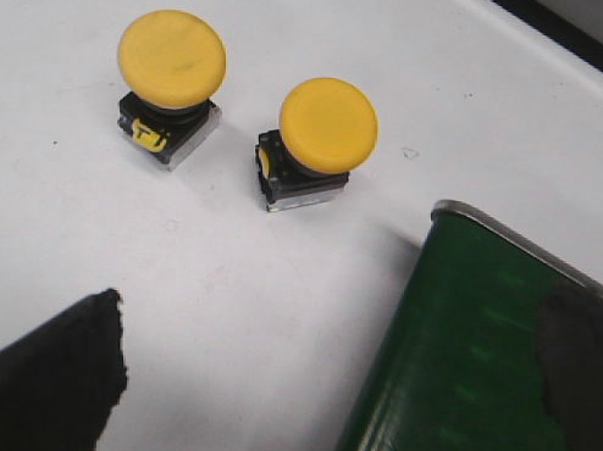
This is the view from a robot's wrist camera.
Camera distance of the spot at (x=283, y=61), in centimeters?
Looks like 30.8 cm.
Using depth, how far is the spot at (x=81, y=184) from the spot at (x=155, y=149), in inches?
Estimated: 1.9 in.
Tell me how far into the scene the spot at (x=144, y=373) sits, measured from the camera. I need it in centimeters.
I'd estimate 25.8 cm.
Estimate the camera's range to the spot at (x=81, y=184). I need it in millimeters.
Approximately 272 mm.
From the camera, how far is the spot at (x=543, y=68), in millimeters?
It's roughly 342 mm from the lens.
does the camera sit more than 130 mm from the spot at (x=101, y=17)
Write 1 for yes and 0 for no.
1
